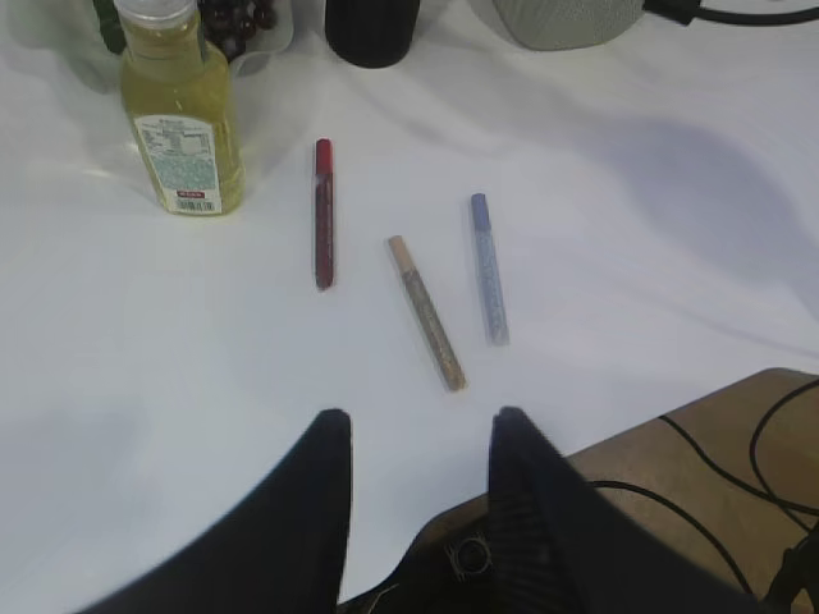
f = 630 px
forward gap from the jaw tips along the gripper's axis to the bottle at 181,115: 28 centimetres
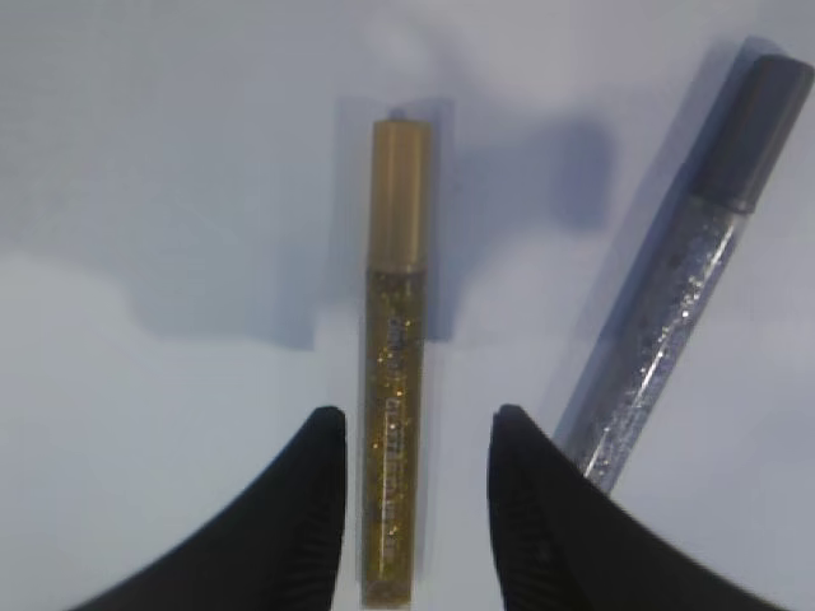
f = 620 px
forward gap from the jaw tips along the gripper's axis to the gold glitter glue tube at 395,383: 3 centimetres
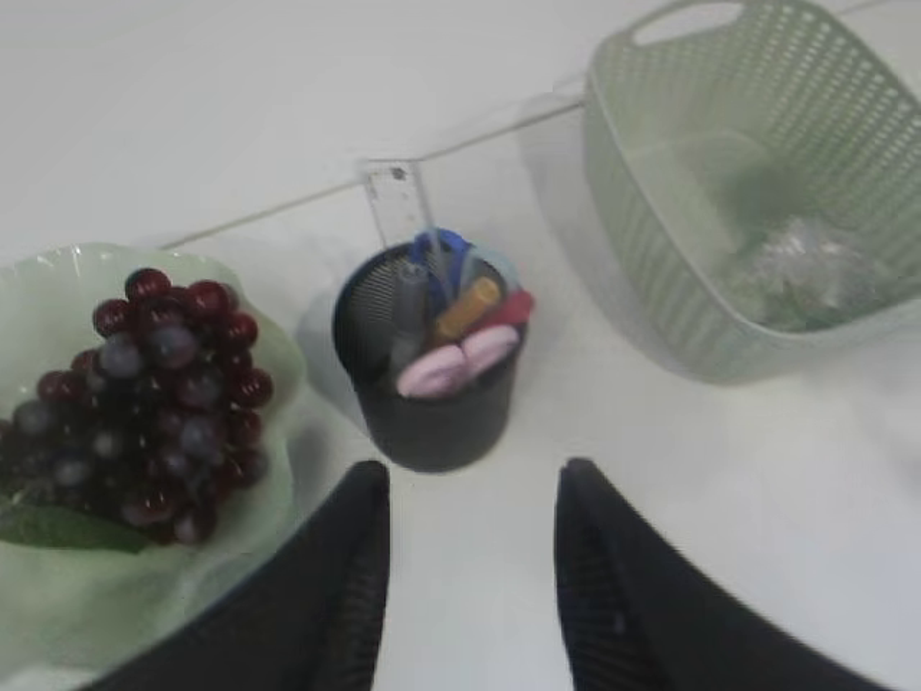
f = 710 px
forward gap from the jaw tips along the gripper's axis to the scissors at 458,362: 14 centimetres
